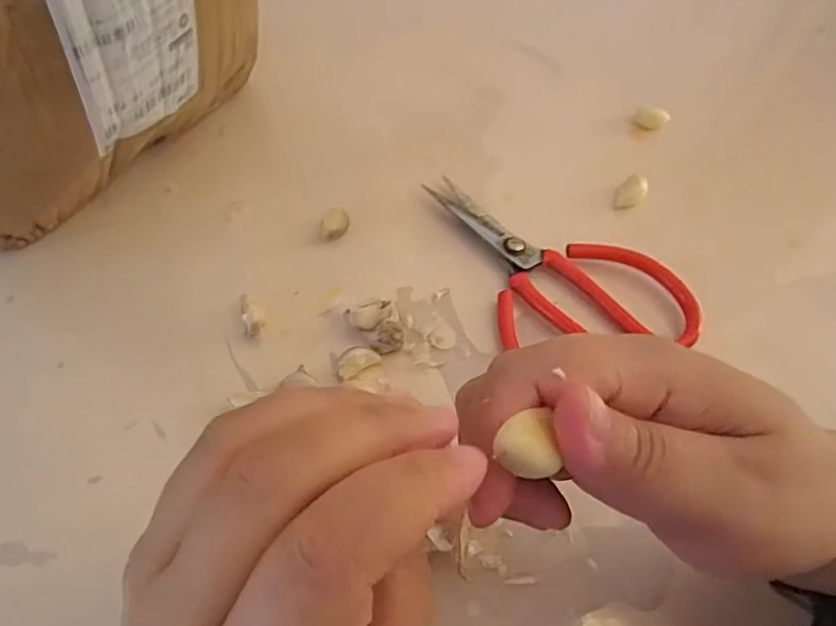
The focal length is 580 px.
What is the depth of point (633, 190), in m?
0.367
